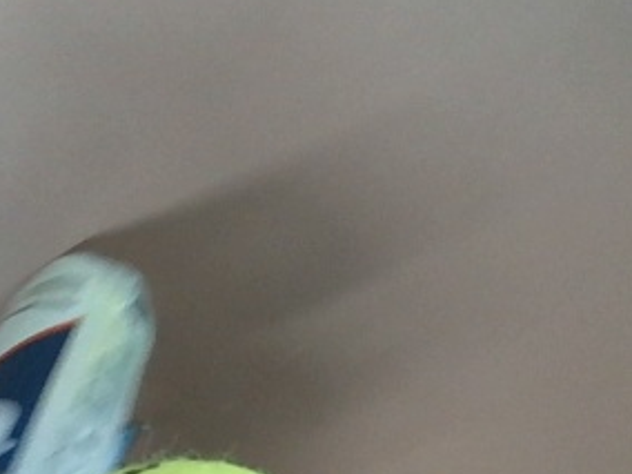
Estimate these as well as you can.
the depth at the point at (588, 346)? about 49.6 centimeters
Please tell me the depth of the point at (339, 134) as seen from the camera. about 44.2 centimeters
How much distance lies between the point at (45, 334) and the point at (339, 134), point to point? about 17.7 centimeters
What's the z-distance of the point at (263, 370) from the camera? about 49.0 centimeters
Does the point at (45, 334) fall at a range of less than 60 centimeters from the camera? yes
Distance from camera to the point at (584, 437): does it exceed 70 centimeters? no
